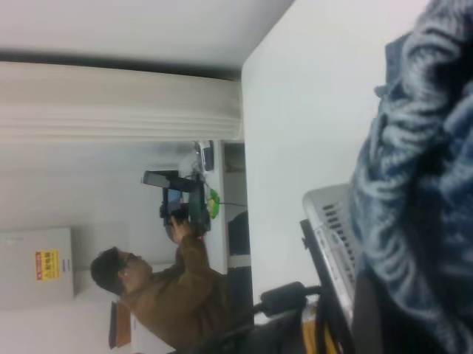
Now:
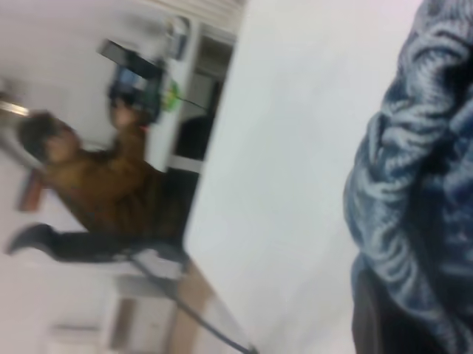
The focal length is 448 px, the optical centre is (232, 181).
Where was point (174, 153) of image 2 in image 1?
[230, 253]
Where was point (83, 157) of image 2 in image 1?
[155, 280]
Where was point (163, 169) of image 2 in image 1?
[225, 272]
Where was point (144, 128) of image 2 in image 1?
[201, 238]
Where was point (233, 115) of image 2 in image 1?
[259, 213]
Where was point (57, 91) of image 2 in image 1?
[118, 227]
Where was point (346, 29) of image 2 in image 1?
[314, 127]
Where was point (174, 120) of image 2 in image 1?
[221, 224]
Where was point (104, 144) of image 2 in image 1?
[169, 262]
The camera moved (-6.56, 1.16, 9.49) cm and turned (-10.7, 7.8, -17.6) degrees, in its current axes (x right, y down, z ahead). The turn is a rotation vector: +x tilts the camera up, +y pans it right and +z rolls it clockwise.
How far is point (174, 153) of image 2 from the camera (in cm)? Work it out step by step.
Same point in image 1: (230, 253)
Lens distortion: small
Without the rotation = (230, 253) rotated by (10.7, -7.8, 17.6) degrees = (161, 157)
Disparity in x = 161 - 174 = -13 px
Pixels from centre = 161 - 232 = -71 px
Depth = (focal length · move right - pixels from centre · move ahead) / disparity = (448 · (-6.56) - (-71) · 9.49) / (-13) = (-2938.88 - (-673.79)) / (-13) = -2265.09 / (-13) = 174.2 cm
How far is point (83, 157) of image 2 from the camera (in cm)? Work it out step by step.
Same point in image 1: (155, 280)
Lens distortion: small
Without the rotation = (155, 280) rotated by (10.7, -7.8, 17.6) degrees = (79, 160)
Disparity in x = 79 - 83 = -4 px, too small to triangulate
Estimated depth ≈ 208.6 cm
